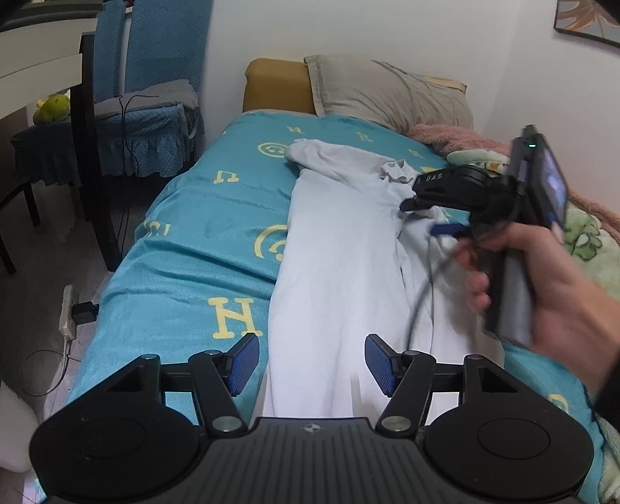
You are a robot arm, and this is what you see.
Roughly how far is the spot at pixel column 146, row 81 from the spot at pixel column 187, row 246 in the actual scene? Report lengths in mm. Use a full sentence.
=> The distance from the spot at pixel column 146, row 81 to the spot at pixel column 187, row 246 is 1092 mm.
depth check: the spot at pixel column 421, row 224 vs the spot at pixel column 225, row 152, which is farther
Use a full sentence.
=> Between the spot at pixel column 421, row 224 and the spot at pixel column 225, row 152, the one lying at greater depth is the spot at pixel column 225, row 152.
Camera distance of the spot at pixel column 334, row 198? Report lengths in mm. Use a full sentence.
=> From where the picture was taken, the spot at pixel column 334, row 198 is about 355 mm away.
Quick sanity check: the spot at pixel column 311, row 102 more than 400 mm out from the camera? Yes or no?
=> Yes.
